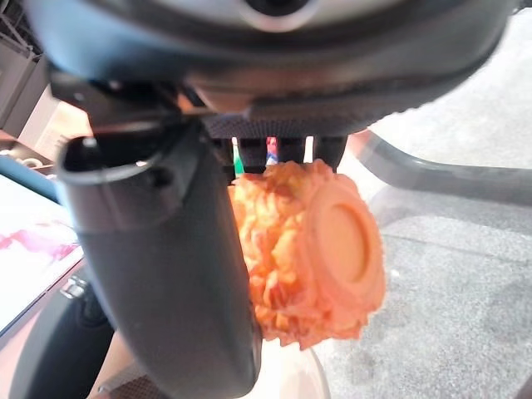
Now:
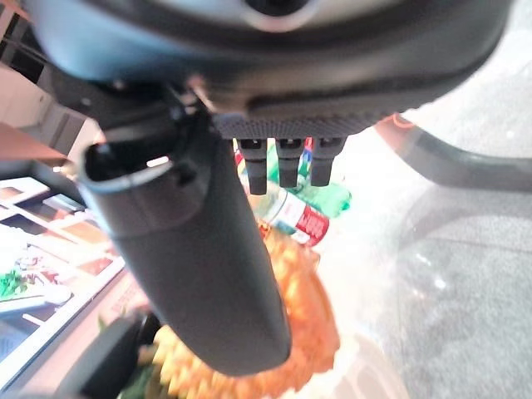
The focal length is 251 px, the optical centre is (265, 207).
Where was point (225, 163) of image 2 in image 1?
on the gripper
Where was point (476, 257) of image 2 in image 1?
[417, 253]
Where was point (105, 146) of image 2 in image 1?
on the gripper
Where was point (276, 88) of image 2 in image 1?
on the gripper
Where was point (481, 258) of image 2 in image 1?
[421, 254]
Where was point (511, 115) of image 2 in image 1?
[456, 124]
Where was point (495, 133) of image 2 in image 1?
[440, 140]
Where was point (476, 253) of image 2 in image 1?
[417, 250]
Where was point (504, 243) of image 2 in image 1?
[440, 241]
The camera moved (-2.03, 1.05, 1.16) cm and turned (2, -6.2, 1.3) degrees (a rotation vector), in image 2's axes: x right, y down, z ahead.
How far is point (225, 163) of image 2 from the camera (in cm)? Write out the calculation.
Same point in image 1: it moves with the camera, so can't triangulate
Estimated depth ~ 5.6 cm
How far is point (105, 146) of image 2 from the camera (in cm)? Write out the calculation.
Same point in image 1: it moves with the camera, so can't triangulate
Estimated depth ~ 5.0 cm
